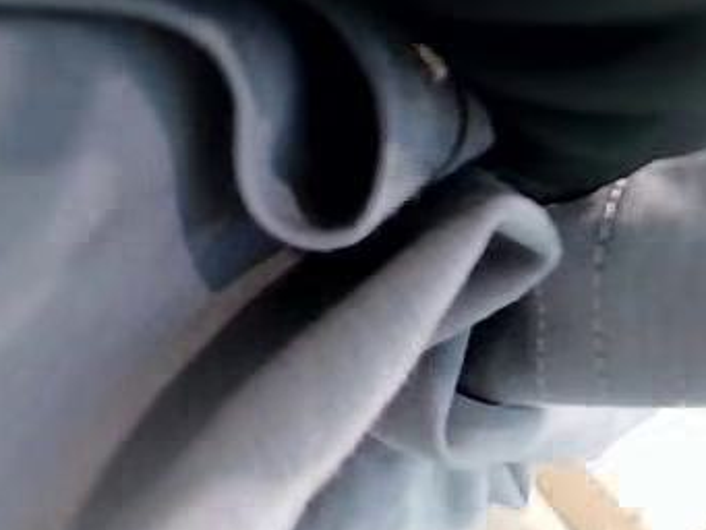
how far away is pixel x=170, y=203 from the camera in this shot
[cm] Return JSON.
Answer:
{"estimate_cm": 7.1}
how far away is pixel x=661, y=11 from the camera in this shot
[cm] Return JSON.
Answer:
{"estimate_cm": 7.3}
how far away is pixel x=112, y=137 from the camera in this shot
[cm] Return JSON.
Answer:
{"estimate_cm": 6.3}
how far away is pixel x=114, y=410 from the camera in this shot
[cm] Return JSON.
Answer:
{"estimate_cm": 7.4}
how far away is pixel x=56, y=297 from the camera in this shot
[cm] Return JSON.
Answer:
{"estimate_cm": 6.4}
